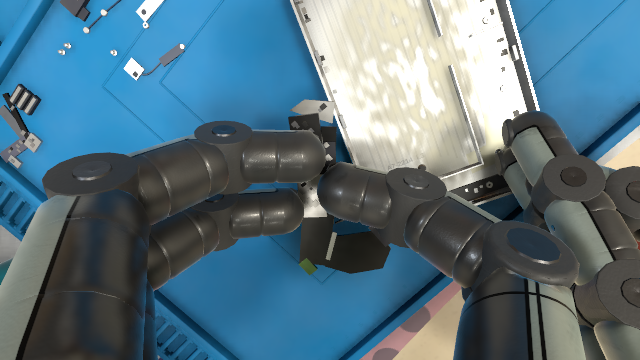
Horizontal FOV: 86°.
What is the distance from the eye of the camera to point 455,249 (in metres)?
0.087

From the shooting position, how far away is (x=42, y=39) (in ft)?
0.509

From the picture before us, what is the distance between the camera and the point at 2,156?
0.551 feet

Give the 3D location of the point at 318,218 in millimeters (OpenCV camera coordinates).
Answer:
(-1, 14, 127)

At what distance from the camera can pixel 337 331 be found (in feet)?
0.571

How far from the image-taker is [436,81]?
14.4 cm

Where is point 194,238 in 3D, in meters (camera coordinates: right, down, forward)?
(-0.036, 0.017, 0.097)

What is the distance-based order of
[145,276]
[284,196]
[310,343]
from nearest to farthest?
1. [145,276]
2. [284,196]
3. [310,343]

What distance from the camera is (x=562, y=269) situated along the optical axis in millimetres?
75

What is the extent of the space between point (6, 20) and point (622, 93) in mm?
267

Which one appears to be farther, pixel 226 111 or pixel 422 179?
pixel 226 111

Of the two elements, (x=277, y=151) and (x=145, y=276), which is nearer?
(x=145, y=276)

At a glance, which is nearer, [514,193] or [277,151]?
[277,151]

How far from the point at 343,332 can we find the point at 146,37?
0.167 m

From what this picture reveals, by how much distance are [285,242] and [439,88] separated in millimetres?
98

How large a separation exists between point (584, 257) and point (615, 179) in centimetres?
3.3

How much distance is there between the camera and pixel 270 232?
0.370ft

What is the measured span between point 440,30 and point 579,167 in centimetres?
7.1

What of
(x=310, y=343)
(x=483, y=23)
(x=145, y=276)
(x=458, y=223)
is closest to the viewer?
(x=145, y=276)

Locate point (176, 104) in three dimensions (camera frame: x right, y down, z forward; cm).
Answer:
(-6.5, -3.4, 15.6)

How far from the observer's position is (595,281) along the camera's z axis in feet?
0.297

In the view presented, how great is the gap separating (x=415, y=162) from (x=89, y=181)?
4.78 inches

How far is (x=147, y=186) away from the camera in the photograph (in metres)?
0.076
